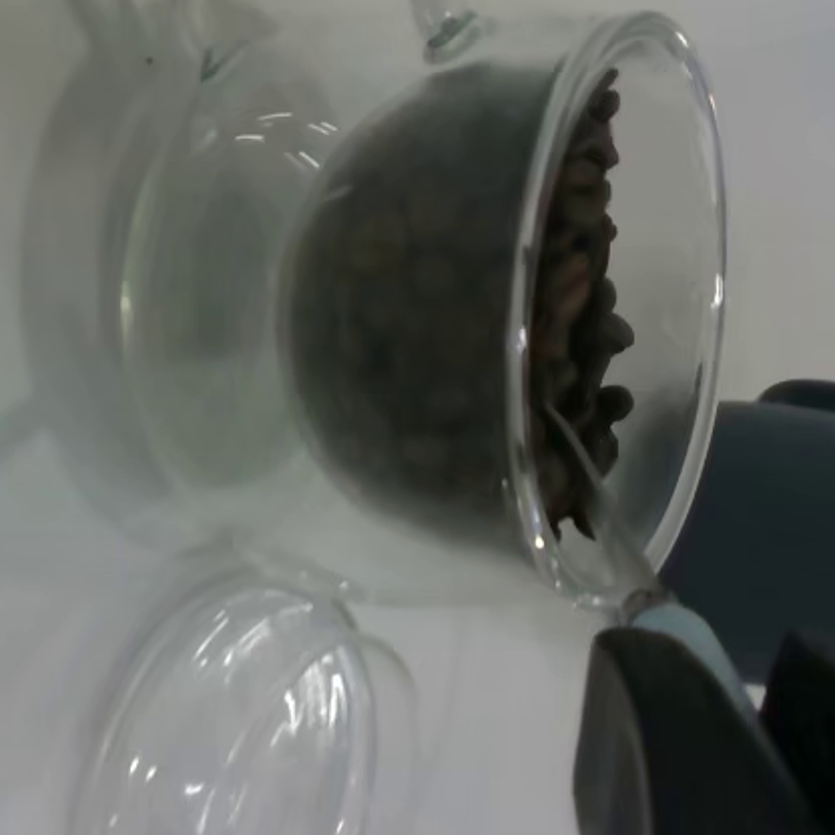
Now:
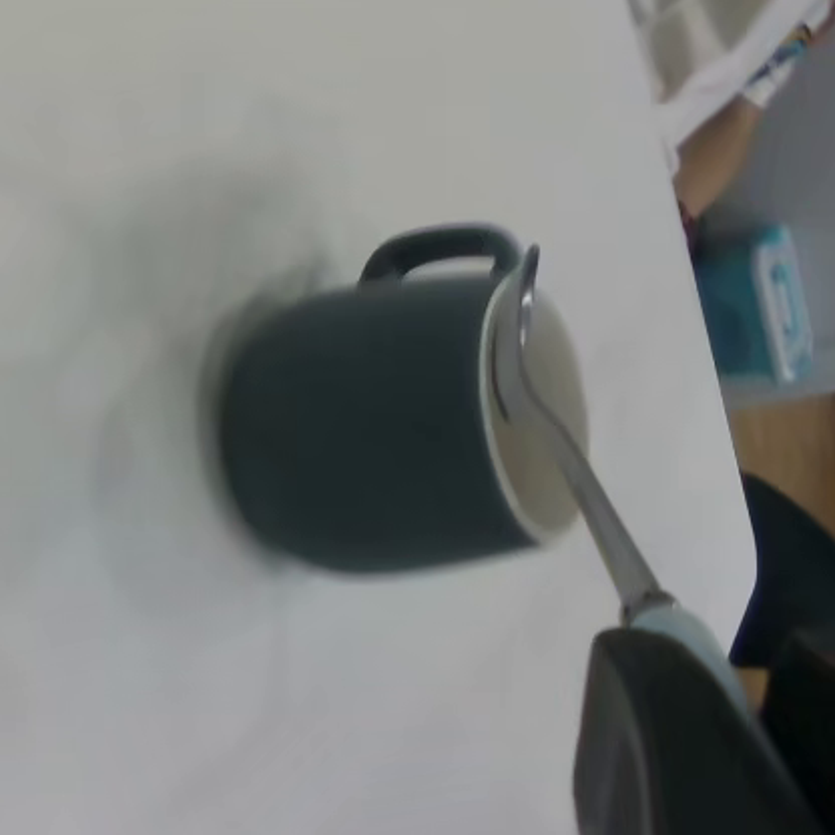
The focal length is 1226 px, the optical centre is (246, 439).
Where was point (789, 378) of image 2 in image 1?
out of view
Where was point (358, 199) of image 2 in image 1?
[739, 339]
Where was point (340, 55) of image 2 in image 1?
[760, 211]
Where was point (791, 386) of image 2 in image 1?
out of view
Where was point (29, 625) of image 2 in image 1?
[473, 588]
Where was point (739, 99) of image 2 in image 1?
out of view
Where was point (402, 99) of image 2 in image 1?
[784, 268]
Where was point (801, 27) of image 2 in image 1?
out of view
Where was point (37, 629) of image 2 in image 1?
[477, 594]
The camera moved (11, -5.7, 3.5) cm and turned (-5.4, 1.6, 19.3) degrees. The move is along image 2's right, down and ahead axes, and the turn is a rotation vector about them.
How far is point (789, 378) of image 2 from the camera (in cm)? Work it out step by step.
In image 1: out of view, so can't triangulate
Depth ~ 155.3 cm
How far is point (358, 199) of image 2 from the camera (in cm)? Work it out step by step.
In image 1: (739, 339)
Lens distortion: small
With the camera's turn undone = (739, 339) rotated by (5.4, -1.6, -19.3) degrees = (629, 71)
Parallax in x = 629 - 358 = 271 px
Pixels from centre = 629 - 246 = 383 px
Depth = (focal length * move right - pixels from centre * move ahead) / parallax = (1226 * 11 - 383 * 3.5) / 271 = (13486 - 1340.5) / 271 = 12145.5 / 271 = 44.8 cm
